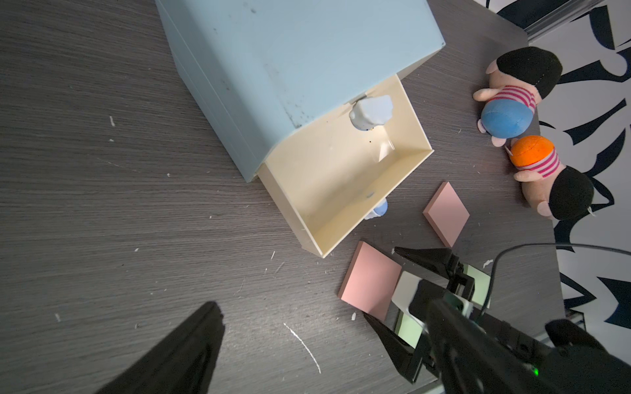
> Break down the path from the hand to the light green sticky note at <408, 329> into its three gripper-frame parts.
right by 13.0 centimeters, down by 23.6 centimeters, forward by 14.3 centimeters
